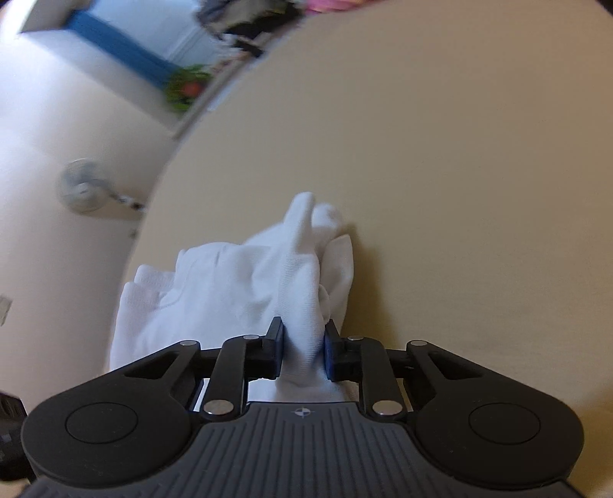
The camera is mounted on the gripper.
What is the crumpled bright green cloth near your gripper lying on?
The cloth near my gripper is white, not green, and it is lying on a beige surface.
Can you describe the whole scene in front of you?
A crumpled white cloth lies on a plain beige surface, just beyond the black gripper fingers. In the blurry background there are pale walls, a fan, something green and red, and some dark and pink items near the far edge of the surface.
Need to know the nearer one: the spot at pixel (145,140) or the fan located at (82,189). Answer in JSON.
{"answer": "fan located at (82,189)"}
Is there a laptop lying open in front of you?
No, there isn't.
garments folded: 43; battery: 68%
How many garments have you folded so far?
43 garments
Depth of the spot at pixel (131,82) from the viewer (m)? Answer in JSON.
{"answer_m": 1.69}
